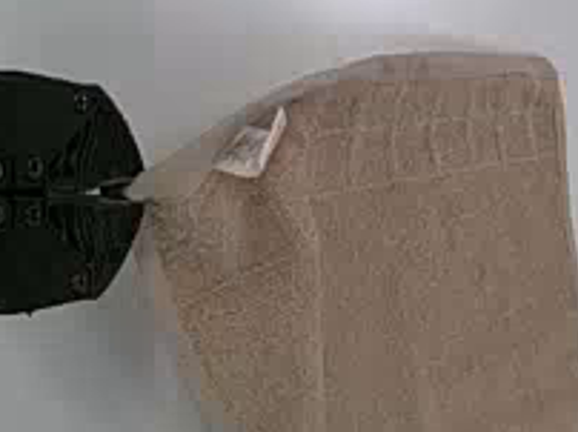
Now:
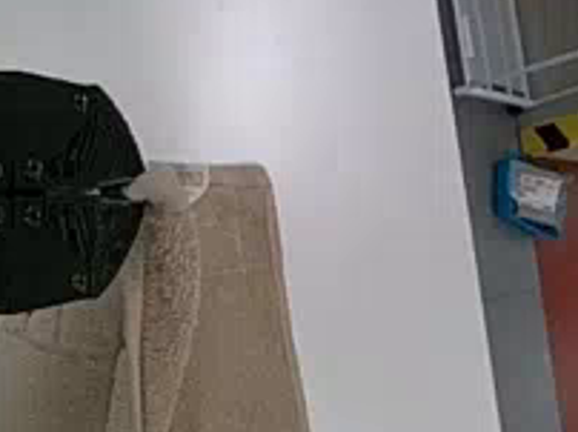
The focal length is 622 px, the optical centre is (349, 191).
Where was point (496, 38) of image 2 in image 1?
out of view
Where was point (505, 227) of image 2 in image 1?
out of view
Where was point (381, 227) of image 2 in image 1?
out of view
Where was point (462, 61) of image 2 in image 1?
out of view
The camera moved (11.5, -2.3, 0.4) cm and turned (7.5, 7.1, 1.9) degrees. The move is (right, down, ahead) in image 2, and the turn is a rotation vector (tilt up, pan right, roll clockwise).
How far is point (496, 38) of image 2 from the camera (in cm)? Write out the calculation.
Same point in image 1: out of view, so can't triangulate
Estimated depth ≈ 213.1 cm
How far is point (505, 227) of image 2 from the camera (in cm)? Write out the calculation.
Same point in image 1: out of view, so can't triangulate
Estimated depth ≈ 208.9 cm
